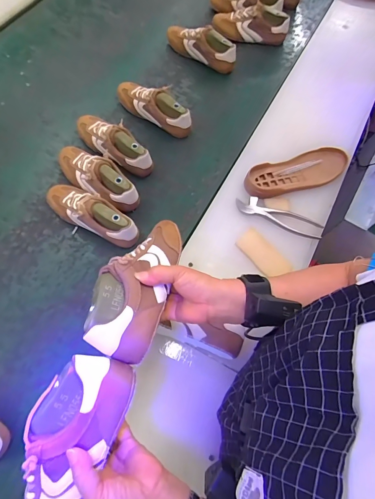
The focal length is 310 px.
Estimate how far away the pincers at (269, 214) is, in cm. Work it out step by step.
Edges: (235, 202), (320, 236)
True size across the view ~ 20.0 cm
Size in pixels = sqrt((320 - 235)**2 + (236 - 202)**2) = 92 px
Depth = focal length * true size / size in pixels = 310 * 20.0 / 92 = 67.4 cm
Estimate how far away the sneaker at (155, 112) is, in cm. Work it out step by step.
Edges: (119, 84), (191, 123)
True size across the view ~ 22.0 cm
Size in pixels = sqrt((191 - 119)**2 + (123 - 84)**2) = 82 px
Depth = focal length * true size / size in pixels = 310 * 22.0 / 82 = 83.2 cm
